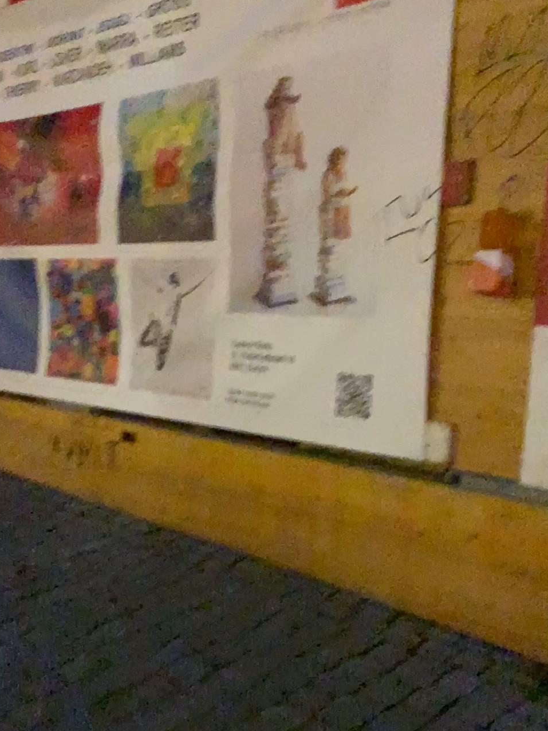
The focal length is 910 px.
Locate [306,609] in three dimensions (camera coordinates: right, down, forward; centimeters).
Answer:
(11, 85, 315)

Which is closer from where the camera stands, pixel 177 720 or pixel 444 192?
pixel 177 720

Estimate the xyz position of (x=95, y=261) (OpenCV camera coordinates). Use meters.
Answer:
(-0.85, -0.50, 4.42)

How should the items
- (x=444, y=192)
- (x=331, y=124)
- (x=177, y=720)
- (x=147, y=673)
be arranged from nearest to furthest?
(x=177, y=720) < (x=147, y=673) < (x=444, y=192) < (x=331, y=124)

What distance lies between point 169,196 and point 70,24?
3.87 feet

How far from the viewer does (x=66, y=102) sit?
180 inches

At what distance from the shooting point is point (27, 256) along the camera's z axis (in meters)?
4.88

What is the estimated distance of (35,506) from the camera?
438cm

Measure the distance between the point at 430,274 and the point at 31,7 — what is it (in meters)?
2.89

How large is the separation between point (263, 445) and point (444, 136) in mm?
1379

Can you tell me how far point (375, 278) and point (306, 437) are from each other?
0.68m

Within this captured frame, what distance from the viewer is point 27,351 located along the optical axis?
493 centimetres

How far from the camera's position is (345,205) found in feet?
10.9

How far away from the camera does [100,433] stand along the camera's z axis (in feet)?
14.3

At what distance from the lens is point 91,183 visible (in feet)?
14.5

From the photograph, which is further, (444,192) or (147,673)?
(444,192)

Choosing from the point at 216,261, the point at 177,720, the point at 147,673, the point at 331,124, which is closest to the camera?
the point at 177,720

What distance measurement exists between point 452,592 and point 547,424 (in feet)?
2.15

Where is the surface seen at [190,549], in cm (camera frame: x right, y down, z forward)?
(-34, 76, 373)

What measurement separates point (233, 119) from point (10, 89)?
1.83 metres

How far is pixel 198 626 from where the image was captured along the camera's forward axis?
9.81 feet

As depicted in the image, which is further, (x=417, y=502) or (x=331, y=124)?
(x=331, y=124)

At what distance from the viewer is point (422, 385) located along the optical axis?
3131mm
